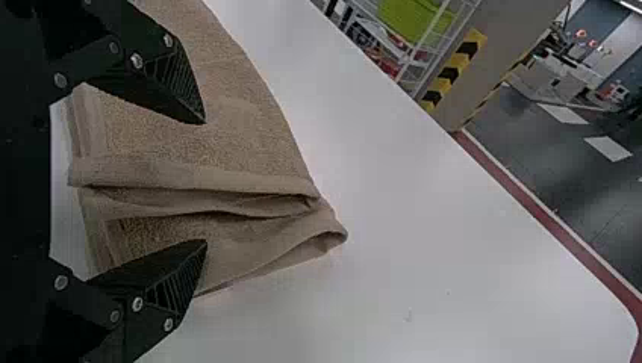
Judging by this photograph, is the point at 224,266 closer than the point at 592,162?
Yes

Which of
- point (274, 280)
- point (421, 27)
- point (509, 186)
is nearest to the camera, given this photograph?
point (274, 280)

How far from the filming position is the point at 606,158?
16.587ft

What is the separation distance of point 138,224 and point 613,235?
3.794 m

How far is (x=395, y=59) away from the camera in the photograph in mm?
2067

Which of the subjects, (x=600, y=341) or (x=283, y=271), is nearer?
(x=283, y=271)

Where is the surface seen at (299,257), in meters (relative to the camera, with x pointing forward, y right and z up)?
(0.234, -0.019, -0.055)

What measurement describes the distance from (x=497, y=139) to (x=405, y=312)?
3.661 m

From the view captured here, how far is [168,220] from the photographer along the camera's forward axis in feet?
0.678

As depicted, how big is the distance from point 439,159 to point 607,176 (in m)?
5.207

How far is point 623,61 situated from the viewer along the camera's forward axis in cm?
768.6

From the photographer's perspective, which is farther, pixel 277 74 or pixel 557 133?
pixel 557 133

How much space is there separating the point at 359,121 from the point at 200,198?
10.67 inches

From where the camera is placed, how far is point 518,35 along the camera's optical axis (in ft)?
7.460

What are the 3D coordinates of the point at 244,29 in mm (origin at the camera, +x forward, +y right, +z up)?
(491, -122, 226)

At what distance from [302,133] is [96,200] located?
210 millimetres

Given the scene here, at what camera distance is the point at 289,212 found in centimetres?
24.3

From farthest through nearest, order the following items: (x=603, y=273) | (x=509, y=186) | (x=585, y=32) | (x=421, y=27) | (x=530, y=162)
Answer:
(x=585, y=32) → (x=530, y=162) → (x=509, y=186) → (x=603, y=273) → (x=421, y=27)

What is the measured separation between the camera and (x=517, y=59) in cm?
250.7

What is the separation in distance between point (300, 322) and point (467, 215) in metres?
0.263

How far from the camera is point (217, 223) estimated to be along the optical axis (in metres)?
0.218

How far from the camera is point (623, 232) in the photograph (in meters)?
3.005

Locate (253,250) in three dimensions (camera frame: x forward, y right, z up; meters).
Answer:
(0.210, -0.046, -0.045)
